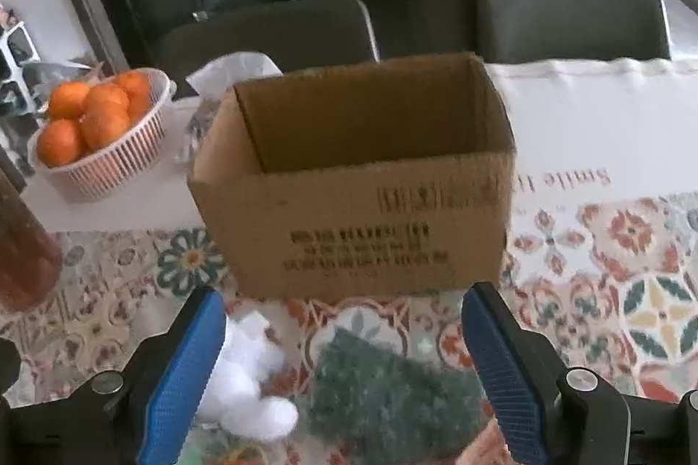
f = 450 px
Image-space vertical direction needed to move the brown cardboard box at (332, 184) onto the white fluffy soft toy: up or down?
down
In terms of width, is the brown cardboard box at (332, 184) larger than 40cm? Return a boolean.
false
